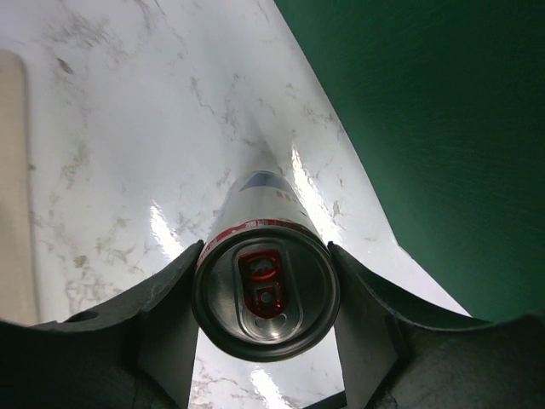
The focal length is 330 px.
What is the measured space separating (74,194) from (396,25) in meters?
0.25

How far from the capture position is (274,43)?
0.783 feet

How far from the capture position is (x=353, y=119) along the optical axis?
212 mm

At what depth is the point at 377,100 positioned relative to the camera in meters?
0.15

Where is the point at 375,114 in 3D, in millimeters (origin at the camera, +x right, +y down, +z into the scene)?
(51, -45, 164)

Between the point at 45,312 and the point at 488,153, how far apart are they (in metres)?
0.34

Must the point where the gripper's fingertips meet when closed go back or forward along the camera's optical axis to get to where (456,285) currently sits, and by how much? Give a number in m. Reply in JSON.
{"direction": "forward", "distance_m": 0.033}

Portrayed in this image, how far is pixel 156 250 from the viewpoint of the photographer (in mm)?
275

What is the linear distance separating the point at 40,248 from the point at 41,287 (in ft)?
0.12

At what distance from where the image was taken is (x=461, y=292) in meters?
0.18

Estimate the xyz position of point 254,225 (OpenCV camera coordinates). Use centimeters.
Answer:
(-0.6, 0.7, 11.3)

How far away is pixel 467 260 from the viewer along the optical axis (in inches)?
5.80

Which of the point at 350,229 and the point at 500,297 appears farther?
the point at 350,229

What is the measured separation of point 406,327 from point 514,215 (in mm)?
57

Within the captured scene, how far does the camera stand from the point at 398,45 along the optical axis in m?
0.10

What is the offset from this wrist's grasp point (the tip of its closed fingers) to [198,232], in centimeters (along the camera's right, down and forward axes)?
(-5.7, 0.1, 12.3)

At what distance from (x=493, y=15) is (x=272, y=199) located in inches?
4.05

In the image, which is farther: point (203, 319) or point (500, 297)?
point (500, 297)

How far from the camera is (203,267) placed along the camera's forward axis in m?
0.11

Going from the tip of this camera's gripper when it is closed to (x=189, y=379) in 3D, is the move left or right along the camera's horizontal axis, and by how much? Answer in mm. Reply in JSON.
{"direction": "left", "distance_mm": 26}

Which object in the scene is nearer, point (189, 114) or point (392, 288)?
point (392, 288)

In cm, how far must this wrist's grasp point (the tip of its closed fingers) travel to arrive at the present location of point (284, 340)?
4.4

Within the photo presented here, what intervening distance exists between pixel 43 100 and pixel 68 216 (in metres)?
0.09

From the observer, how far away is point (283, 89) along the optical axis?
9.73 inches

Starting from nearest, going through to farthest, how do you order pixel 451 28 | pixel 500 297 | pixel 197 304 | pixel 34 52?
pixel 451 28 → pixel 197 304 → pixel 500 297 → pixel 34 52

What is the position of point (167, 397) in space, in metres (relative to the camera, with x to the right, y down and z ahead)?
(-0.028, 0.051, 0.088)

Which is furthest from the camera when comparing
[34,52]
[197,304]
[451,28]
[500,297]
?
[34,52]
